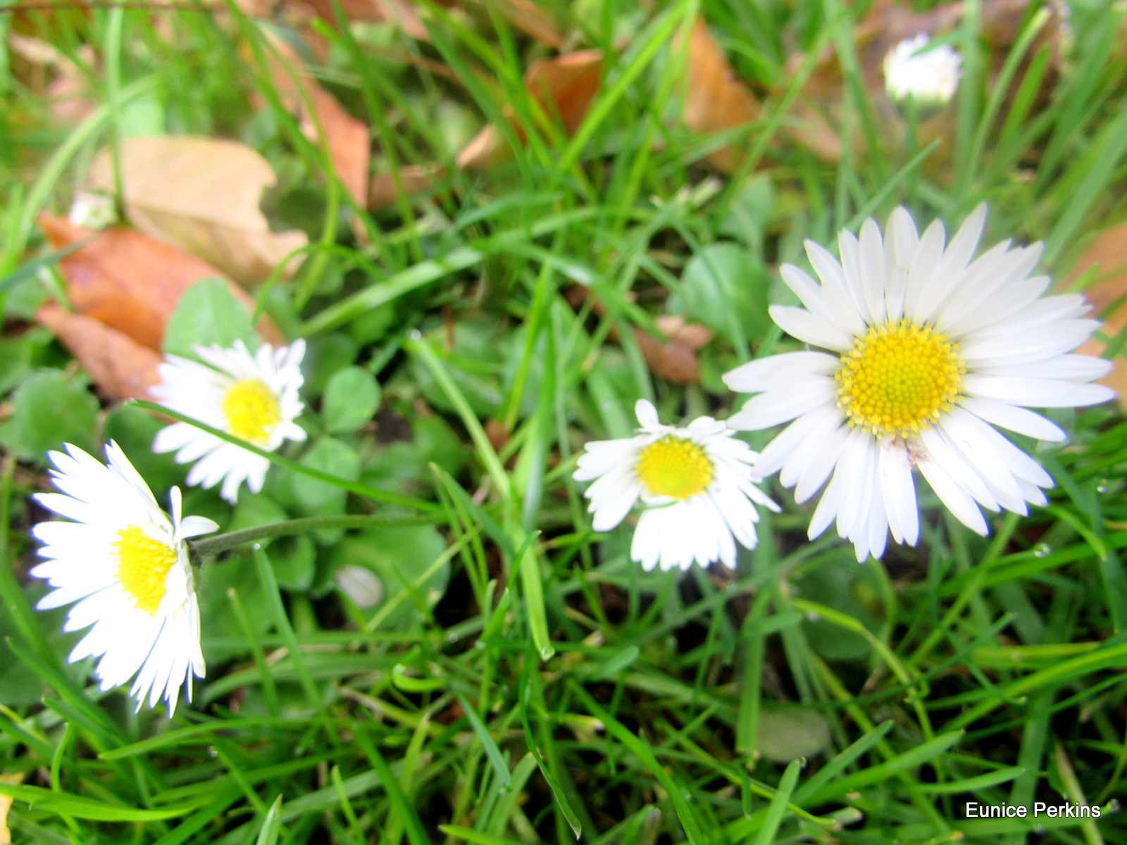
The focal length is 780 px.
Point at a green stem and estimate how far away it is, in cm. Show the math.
Location: (293, 465)
Edge pixels: (127, 401), (439, 512)
Apparent span = sqrt((439 - 127)^2 + (512 - 401)^2) = 331 px
True span ≈ 2.4 cm
Distance = focal length * true span / apparent span = 780 * 2.4 / 331 = 5.7 cm
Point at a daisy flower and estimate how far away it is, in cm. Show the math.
Location: (916, 377)
Edge pixels: (758, 469), (1082, 296)
Apparent span = sqrt((1082 - 758)^2 + (469 - 296)^2) = 367 px
True span ≈ 2.3 cm
Distance = focal length * true span / apparent span = 780 * 2.3 / 367 = 4.9 cm
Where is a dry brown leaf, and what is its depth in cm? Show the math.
Location: (133, 279)
Edge pixels: (39, 221), (284, 338)
Apparent span = sqrt((284 - 39)^2 + (338 - 221)^2) = 272 px
True span ≈ 2.6 cm
Distance = focal length * true span / apparent span = 780 * 2.6 / 272 = 7.5 cm
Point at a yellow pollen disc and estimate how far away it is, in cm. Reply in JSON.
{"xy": [899, 379], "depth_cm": 5.1}
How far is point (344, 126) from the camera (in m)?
0.082
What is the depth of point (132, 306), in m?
0.075
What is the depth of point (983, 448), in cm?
5.1
